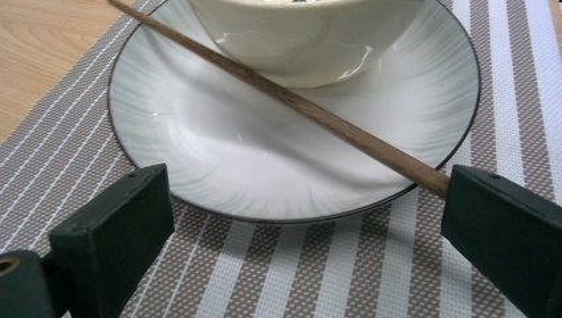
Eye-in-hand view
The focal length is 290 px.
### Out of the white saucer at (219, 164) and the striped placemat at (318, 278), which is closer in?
the striped placemat

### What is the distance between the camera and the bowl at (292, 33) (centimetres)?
10.3 centimetres

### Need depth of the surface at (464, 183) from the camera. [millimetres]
80 millimetres

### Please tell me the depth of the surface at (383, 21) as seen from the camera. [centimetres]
10.5 centimetres

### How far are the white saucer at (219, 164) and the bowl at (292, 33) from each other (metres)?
0.069 metres

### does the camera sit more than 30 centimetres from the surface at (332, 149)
no

